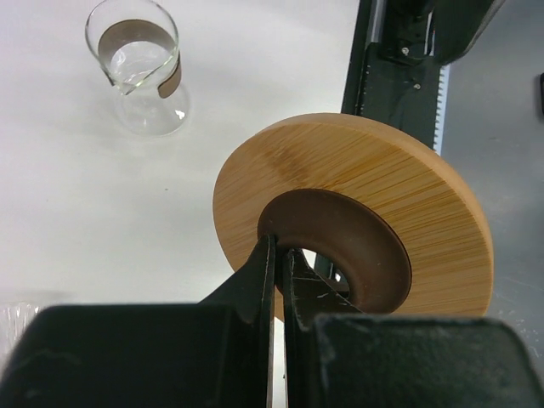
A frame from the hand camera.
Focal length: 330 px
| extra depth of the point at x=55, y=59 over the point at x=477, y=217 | 0.27 m. |
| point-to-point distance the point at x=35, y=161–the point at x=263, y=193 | 0.34 m. |
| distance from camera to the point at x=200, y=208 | 0.39 m. |
